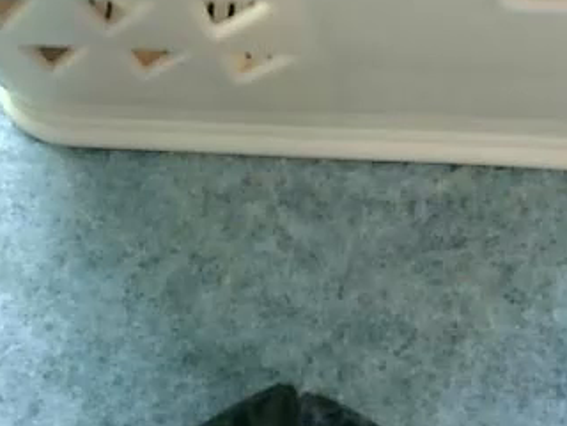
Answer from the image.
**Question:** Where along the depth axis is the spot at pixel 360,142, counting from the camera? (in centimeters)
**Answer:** 14.4

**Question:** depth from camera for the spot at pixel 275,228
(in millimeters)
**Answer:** 151

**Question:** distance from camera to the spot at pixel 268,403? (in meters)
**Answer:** 0.120

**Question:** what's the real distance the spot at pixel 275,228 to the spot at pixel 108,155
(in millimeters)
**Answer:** 37

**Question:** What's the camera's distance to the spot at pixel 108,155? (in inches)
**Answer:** 6.3

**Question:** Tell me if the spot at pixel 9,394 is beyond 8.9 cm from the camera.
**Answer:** Yes

